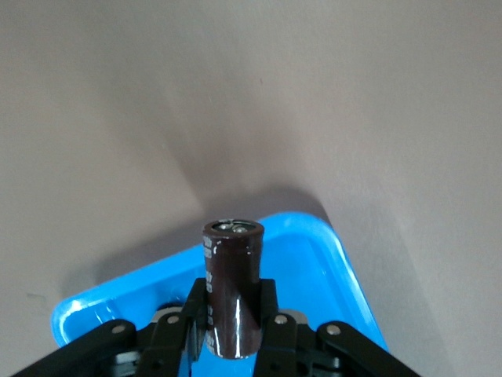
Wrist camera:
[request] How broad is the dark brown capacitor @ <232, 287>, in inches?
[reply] Roughly 1.0 in.
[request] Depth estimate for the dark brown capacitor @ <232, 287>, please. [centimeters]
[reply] Approximately 13.6 cm.
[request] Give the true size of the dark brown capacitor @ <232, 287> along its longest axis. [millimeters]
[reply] Roughly 65 mm at its longest.
